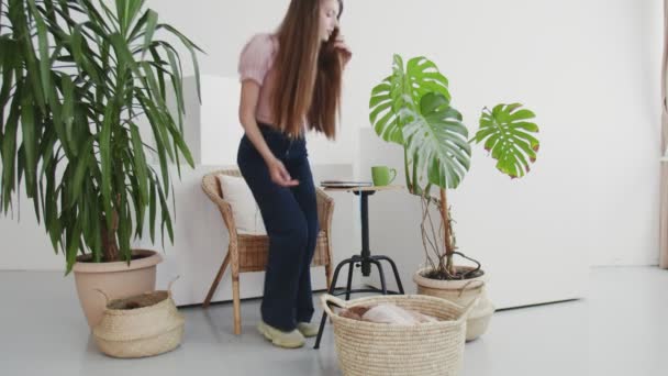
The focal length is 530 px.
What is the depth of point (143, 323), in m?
1.926
